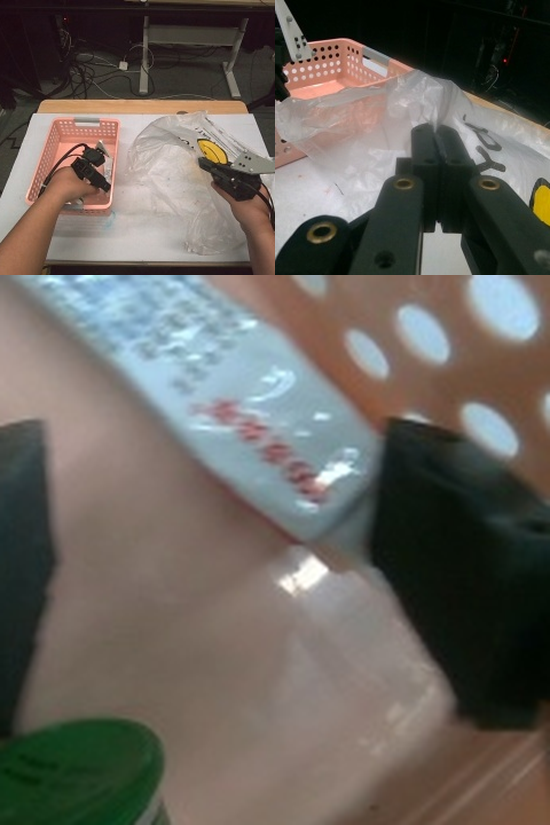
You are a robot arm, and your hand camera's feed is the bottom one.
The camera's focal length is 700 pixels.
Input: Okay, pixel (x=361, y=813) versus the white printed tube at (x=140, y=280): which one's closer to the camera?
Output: The white printed tube at (x=140, y=280).
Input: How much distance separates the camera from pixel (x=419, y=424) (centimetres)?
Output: 9.5 centimetres.
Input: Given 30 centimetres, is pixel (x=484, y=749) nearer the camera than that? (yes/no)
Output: Yes.
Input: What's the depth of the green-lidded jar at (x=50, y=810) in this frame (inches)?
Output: 3.4 inches.
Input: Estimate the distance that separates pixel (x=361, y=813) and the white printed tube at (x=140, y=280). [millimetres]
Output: 103 millimetres.
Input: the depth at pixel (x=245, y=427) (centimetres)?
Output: 10.2 centimetres.
